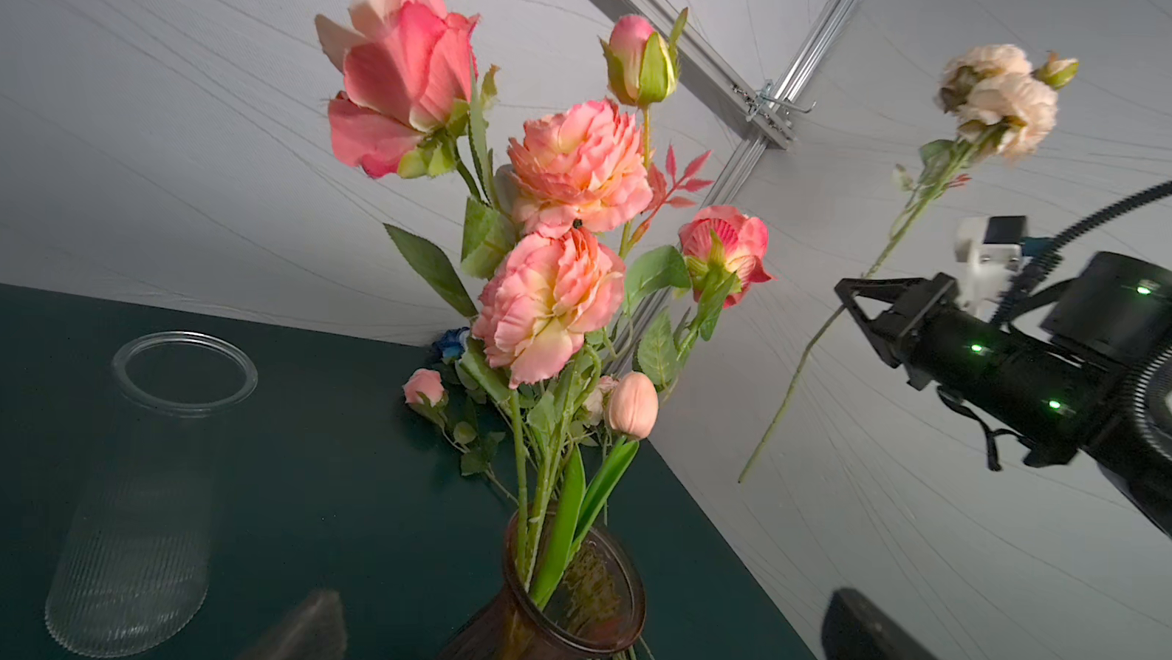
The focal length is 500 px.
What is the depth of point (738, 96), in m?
0.817
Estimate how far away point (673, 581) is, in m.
0.674
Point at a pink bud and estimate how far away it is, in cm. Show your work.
Location: (635, 397)
Edges: (624, 433), (644, 375)
Span in pixels = √((644 - 624)² + (433 - 375)²) = 61 px
Actual span ≈ 3.9 cm
Distance from the camera = focal length · actual span / span in pixels = 500 · 3.9 / 61 = 32.0 cm
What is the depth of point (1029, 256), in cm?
39.4
